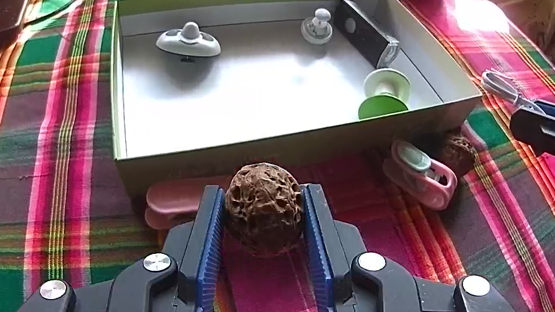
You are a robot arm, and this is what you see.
the brown wrinkled walnut at (262, 201)_width - 24 mm
the brown wrinkled walnut at (262, 201) depth value - 102 mm
